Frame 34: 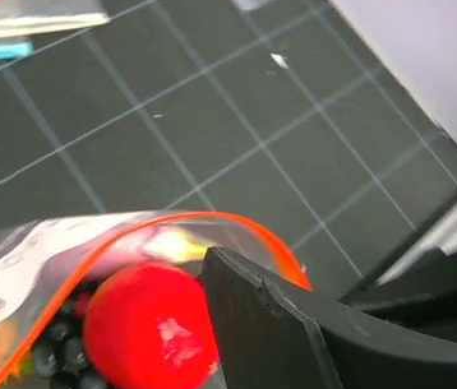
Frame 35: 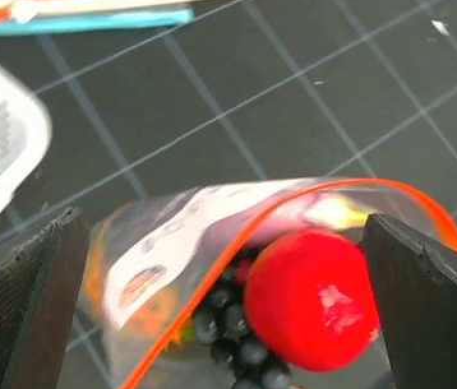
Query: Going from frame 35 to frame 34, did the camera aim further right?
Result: yes
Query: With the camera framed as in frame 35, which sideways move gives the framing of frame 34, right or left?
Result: right
